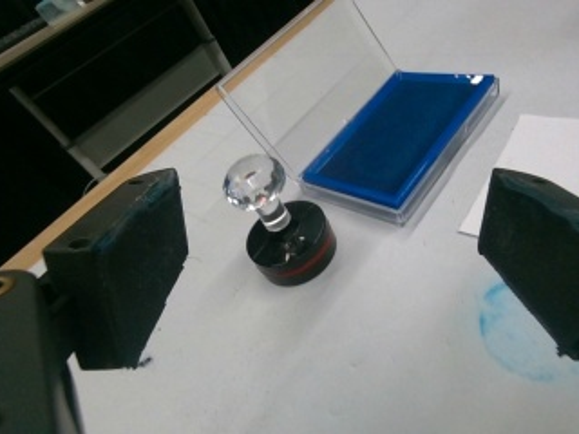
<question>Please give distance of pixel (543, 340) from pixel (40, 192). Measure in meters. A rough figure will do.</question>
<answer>I get 1.77 m.</answer>
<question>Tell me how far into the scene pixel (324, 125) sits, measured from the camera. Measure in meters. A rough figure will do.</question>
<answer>Close to 0.30 m.</answer>
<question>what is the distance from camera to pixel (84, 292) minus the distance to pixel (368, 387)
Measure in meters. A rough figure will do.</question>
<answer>Approximately -0.11 m.</answer>
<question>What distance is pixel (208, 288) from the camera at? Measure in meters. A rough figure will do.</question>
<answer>Depth: 0.27 m.</answer>
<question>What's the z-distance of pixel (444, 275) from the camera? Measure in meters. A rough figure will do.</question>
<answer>Maybe 0.20 m.</answer>
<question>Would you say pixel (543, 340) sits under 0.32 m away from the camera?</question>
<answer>Yes.</answer>
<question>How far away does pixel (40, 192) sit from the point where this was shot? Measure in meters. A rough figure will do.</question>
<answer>About 1.57 m from the camera.</answer>
